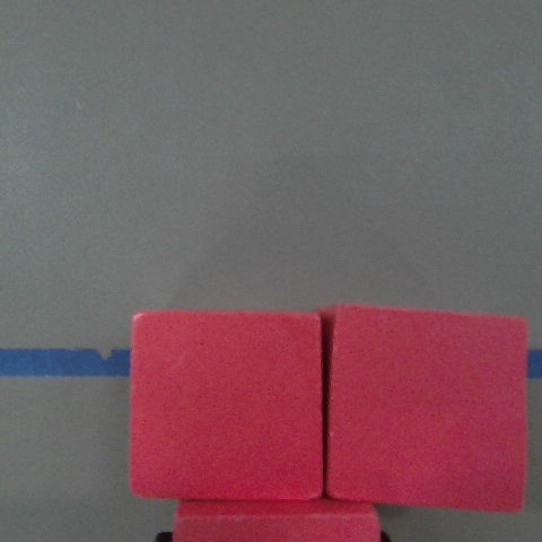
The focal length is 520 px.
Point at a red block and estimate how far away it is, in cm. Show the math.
Location: (321, 519)
Endpoints: (175, 520), (377, 520)
Size in the image = 377 - 175 = 202 px
True size ≈ 5.2 cm
Depth = focal length * true size / size in the image = 520 * 5.2 / 202 = 13.4 cm
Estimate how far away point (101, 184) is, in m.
0.194
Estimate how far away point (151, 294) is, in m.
0.191
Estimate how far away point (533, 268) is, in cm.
18.7
